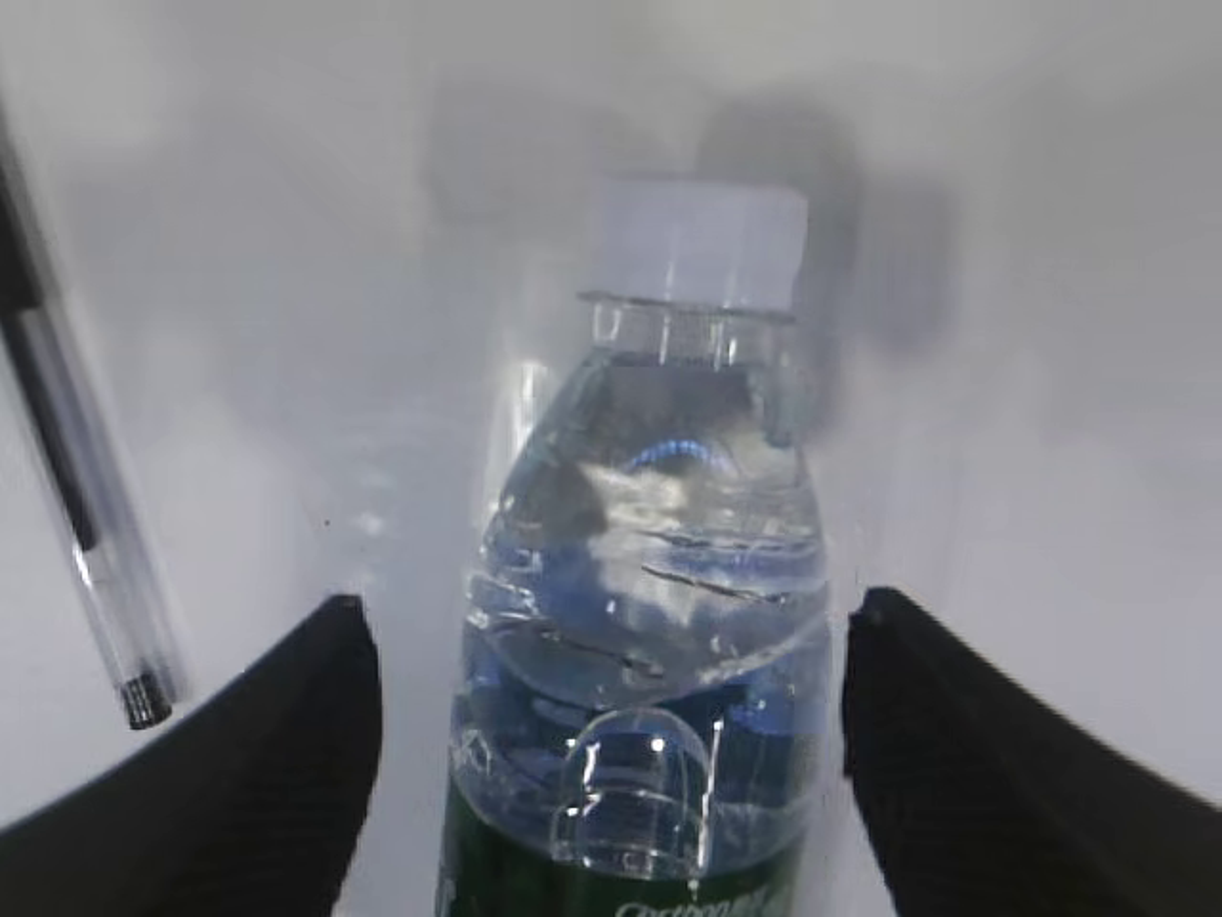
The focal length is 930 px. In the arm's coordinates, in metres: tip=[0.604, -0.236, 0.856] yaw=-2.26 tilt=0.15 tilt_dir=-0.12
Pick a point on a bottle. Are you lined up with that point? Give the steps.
Bottle: at (642, 698)
Where the gripper would land: (608, 599)
Gap right in the image: about 0.005 m
Gap up in the image: about -0.012 m
Image right, in the arm's axes = (cos(yaw), sin(yaw)) = (cos(-2.26), sin(-2.26)) = (-0.636, -0.772)
Image up, in the arm's axes = (-sin(yaw), cos(yaw)) = (0.772, -0.636)
Move = gap right * image right + gap up * image up = 0.005 * (-0.636, -0.772) + (-0.012) * (0.772, -0.636) = (-0.012, 0.004) m
Goal = tip + move = (0.604, -0.236) + (-0.012, 0.004) = (0.592, -0.232) m
Length of the move = sqrt((-0.012)^2 + 0.004^2) = 0.013 m
Lined up (within 0.02 m)? 0.013 < 0.02, so yes
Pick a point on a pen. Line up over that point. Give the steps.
Pen: at (111, 568)
Where the gripper would land: (608, 599)
Gap right in the image: about -0.101 m
Gap up in the image: about -0.022 m (measured parallel to the ground, though from here the point appears above the landing spot)
Image right, in the arm's axes = (cos(yaw), sin(yaw)) = (cos(-2.26), sin(-2.26)) = (-0.636, -0.772)
Image up, in the arm's axes = (-sin(yaw), cos(yaw)) = (0.772, -0.636)
Move = gap right * image right + gap up * image up = -0.101 * (-0.636, -0.772) + (-0.022) * (0.772, -0.636) = (0.047, 0.092) m
Goal = tip + move = (0.604, -0.236) + (0.047, 0.092) = (0.651, -0.144) m
Length of the move = sqrt(0.047^2 + 0.092^2) = 0.103 m
Already lined up (within 0.02 m)? 0.103 >= 0.02, so no
